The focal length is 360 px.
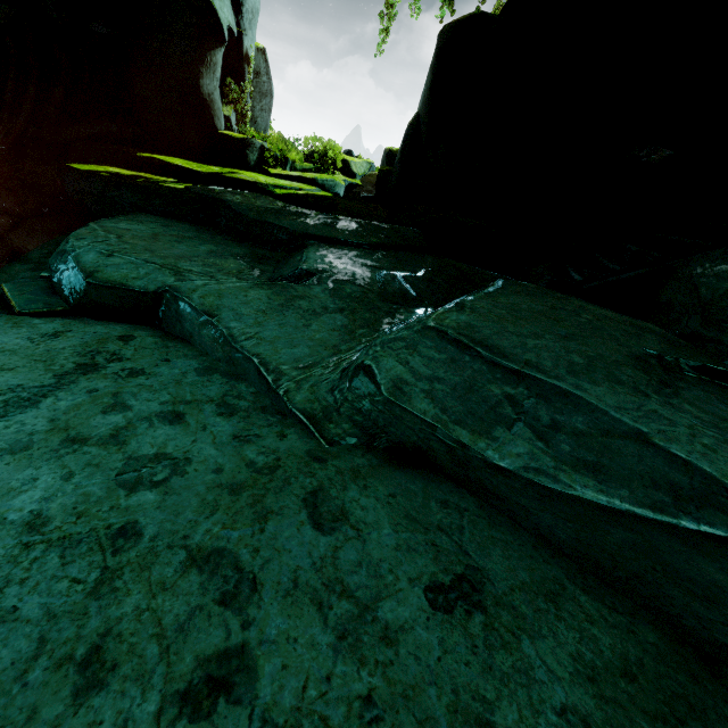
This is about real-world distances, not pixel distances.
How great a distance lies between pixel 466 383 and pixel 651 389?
93 cm

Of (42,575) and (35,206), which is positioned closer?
(42,575)

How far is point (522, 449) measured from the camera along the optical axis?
1.55m

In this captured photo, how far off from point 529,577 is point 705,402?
1405mm

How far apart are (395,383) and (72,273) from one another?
10.8 ft

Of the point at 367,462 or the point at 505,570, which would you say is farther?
the point at 367,462

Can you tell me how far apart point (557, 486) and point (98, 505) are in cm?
172

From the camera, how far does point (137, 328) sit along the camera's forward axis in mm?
2920

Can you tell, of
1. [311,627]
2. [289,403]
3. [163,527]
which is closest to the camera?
[311,627]

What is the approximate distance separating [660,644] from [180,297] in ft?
11.0

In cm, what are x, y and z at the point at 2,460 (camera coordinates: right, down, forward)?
(-147, 39, 148)

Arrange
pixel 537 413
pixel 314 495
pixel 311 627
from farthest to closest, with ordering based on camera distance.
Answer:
pixel 537 413
pixel 314 495
pixel 311 627

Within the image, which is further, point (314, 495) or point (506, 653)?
point (314, 495)

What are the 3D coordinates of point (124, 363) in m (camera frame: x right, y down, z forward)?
(-1.53, 0.00, 2.32)

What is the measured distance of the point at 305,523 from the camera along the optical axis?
4.56 feet

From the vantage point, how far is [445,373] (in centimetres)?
198

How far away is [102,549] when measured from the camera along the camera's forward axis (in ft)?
3.92

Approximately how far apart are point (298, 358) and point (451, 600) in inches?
62.5

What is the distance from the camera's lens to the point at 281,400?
2.04 metres

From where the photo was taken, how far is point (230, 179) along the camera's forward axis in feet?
28.3

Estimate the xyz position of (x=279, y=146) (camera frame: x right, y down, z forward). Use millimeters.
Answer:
(-2539, -6527, 10906)

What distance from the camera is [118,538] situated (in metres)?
1.24

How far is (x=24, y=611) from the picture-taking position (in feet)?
3.32
